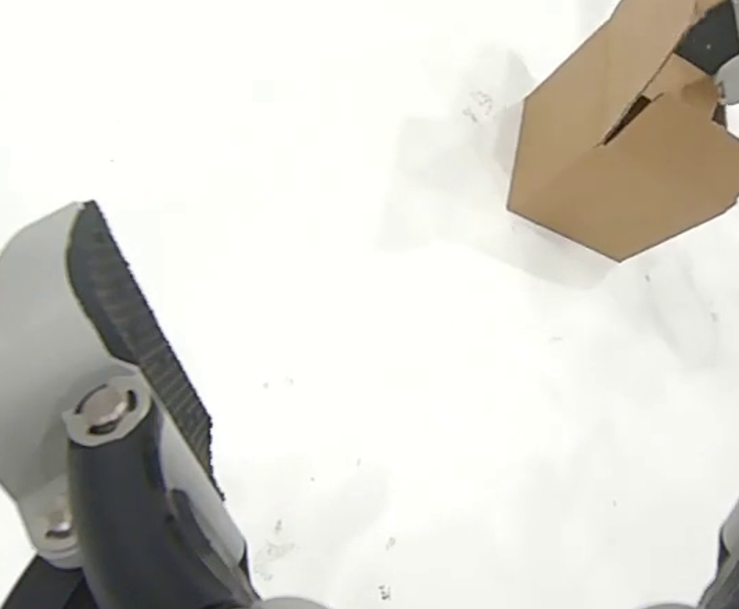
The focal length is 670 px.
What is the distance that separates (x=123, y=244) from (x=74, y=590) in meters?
0.206

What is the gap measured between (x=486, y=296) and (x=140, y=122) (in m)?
0.177

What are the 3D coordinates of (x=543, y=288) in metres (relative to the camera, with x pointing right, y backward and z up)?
(0.091, -0.343, 0.008)

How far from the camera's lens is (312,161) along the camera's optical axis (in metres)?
0.315

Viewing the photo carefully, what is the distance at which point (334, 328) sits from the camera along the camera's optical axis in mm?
297

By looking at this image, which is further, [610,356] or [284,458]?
[610,356]

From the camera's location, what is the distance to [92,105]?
0.933 ft

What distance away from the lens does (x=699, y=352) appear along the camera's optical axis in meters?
0.372

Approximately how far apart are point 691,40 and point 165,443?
38.3cm

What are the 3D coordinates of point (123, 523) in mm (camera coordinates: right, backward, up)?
(-25, -74, -22)

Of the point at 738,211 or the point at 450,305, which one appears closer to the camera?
the point at 450,305

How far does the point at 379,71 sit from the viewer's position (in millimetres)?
343

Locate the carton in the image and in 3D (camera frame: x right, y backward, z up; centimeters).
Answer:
(644, 133), at (12.1, -27.5, 7.5)

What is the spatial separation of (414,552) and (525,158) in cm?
20.3

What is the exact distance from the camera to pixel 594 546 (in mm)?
315

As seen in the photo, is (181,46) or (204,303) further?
(181,46)

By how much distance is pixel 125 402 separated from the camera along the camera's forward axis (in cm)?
8.3

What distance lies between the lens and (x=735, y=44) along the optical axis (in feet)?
1.113
